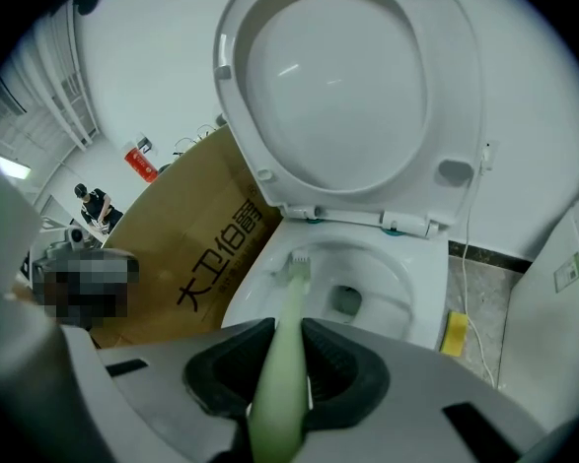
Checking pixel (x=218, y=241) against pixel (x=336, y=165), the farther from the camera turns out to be pixel (x=218, y=241).
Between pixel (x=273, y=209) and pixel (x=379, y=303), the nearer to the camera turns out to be pixel (x=379, y=303).
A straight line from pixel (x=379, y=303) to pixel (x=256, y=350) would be 12.1in long.
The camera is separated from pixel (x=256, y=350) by 3.0in.
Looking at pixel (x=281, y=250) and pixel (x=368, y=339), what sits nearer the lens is pixel (x=368, y=339).
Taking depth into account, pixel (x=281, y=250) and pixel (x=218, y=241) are 6.7in apart.
